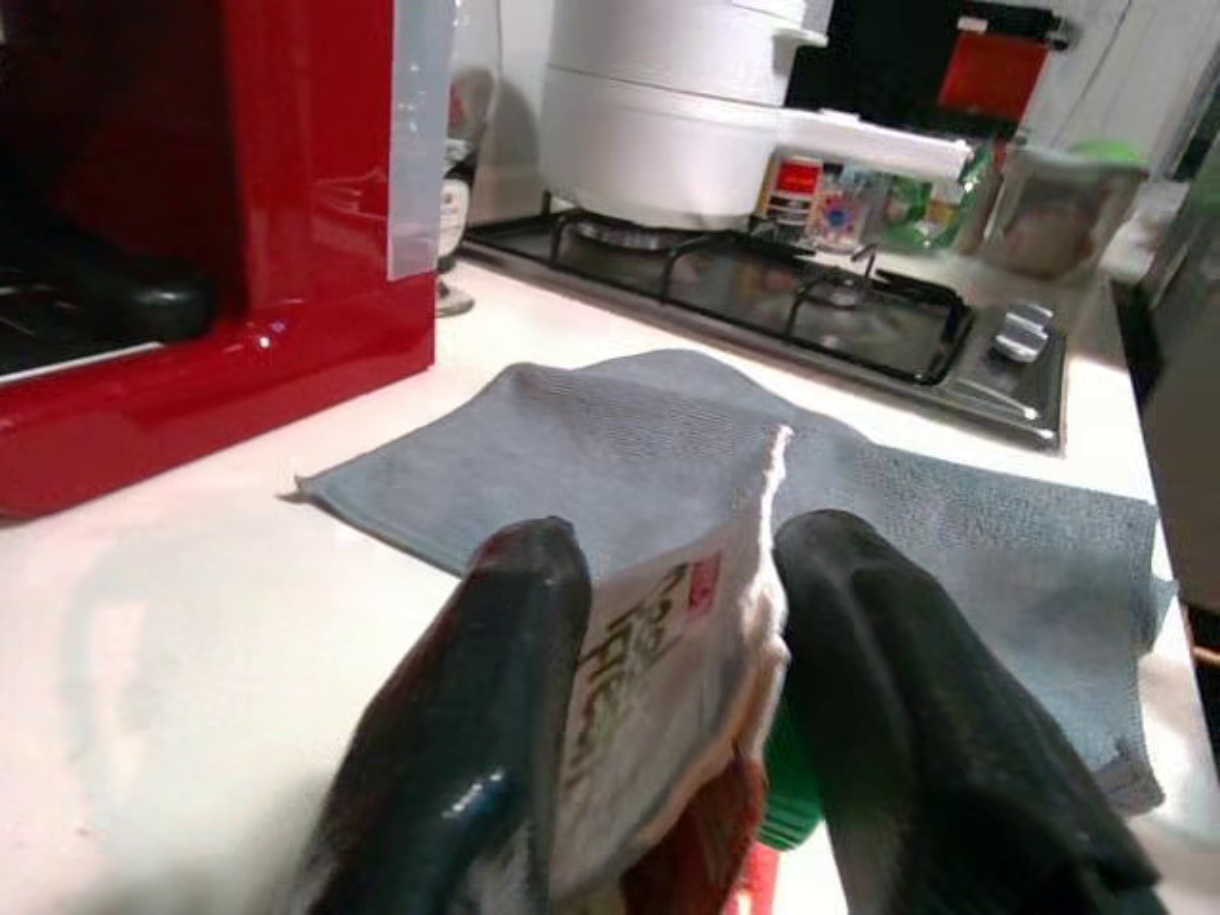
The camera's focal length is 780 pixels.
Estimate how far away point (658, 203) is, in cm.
55.5
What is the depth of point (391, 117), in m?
0.305
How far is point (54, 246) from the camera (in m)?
0.296
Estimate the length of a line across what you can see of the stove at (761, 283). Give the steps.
Physical size ≈ 39.3 cm
Edge pixels: (543, 211), (1060, 383)
Apparent size = sqrt((1060 - 543)^2 + (383 - 211)^2) = 545 px
